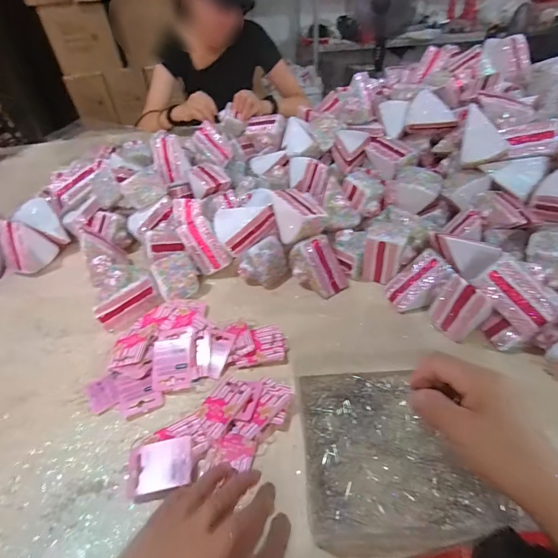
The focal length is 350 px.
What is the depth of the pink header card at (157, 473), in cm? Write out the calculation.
Edges: (160, 441), (160, 497)
True size ~ 5.6 cm
Apparent size = 497 - 441 = 56 px
Distance from the camera = focal length * true size / apparent size = 350 * 5.6 / 56 = 35.0 cm
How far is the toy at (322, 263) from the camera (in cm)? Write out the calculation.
Edges: (302, 240), (330, 298)
True size ~ 9.8 cm
Apparent size = sqrt((330 - 302)**2 + (298 - 240)**2) = 64 px
Distance from the camera = focal length * true size / apparent size = 350 * 9.8 / 64 = 53.6 cm
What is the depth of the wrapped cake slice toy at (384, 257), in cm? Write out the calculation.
Edges: (390, 223), (379, 284)
True size ~ 9.3 cm
Apparent size = sqrt((390 - 379)**2 + (284 - 223)**2) = 62 px
Distance from the camera = focal length * true size / apparent size = 350 * 9.3 / 62 = 52.5 cm
